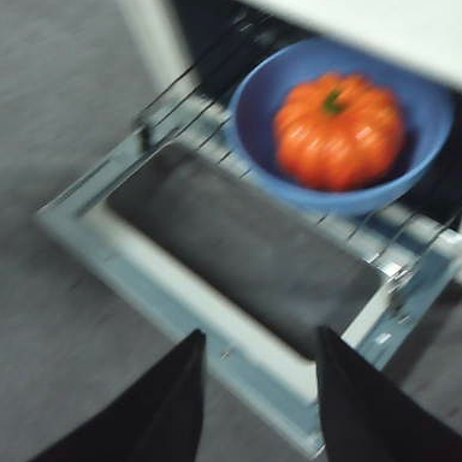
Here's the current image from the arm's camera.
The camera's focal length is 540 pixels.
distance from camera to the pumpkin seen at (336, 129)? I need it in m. approximately 0.328 m
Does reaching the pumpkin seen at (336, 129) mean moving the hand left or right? right
